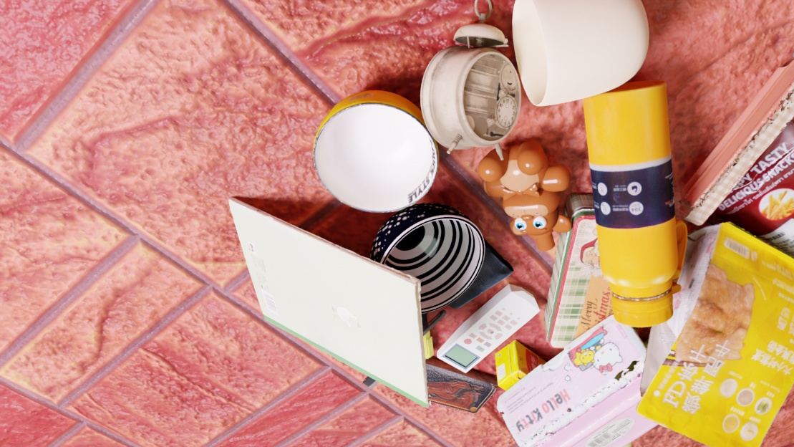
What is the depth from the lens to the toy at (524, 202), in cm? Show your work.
Opposite edges: (489, 152), (553, 247)
Real size across the view ≈ 11.9 cm
Size in the image = √((553 − 489)² + (247 − 152)²) = 115 px
Focal length ≈ 660 px
Depth = focal length × real size / size in the image = 660 × 11.9 / 115 = 68.3 cm
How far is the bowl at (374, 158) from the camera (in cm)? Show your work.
Opposite edges: (312, 151), (437, 151)
Real size across the view ≈ 12.0 cm
Size in the image = 437 − 312 = 125 px
Depth = focal length × real size / size in the image = 660 × 12.0 / 125 = 63.4 cm
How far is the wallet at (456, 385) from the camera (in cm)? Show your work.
Opposite edges: (425, 370), (496, 389)
Real size across the view ≈ 9.9 cm
Size in the image = √((496 − 425)² + (389 − 370)²) = 73 px
Depth = focal length × real size / size in the image = 660 × 9.9 / 73 = 89.5 cm
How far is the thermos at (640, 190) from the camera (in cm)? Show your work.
Opposite edges: (624, 84), (651, 326)
Real size across the view ≈ 23.7 cm
Size in the image = √((651 − 624)² + (326 − 84)²) = 244 px
Depth = focal length × real size / size in the image = 660 × 23.7 / 244 = 64.1 cm
